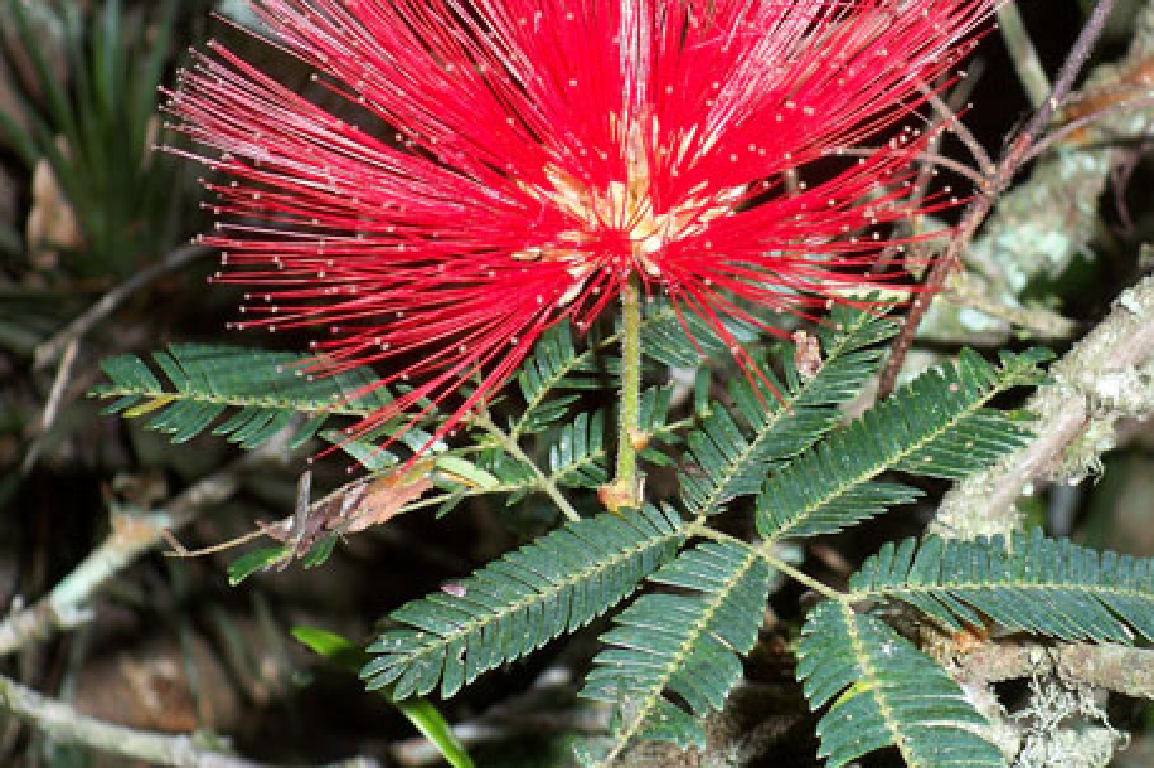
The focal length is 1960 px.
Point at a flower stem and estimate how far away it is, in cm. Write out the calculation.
Position in the image: (628, 404)
Endpoints: (623, 507), (633, 275)
Apparent size = √((633 - 623)² + (507 - 275)²) = 232 px
Real size ≈ 2.1 cm
Distance = focal length × real size / apparent size = 1960 × 2.1 / 232 = 17.7 cm
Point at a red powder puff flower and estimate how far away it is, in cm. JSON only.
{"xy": [578, 86], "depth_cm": 16.9}
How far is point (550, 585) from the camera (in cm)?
16.0
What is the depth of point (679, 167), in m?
0.17
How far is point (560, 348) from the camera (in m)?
0.19
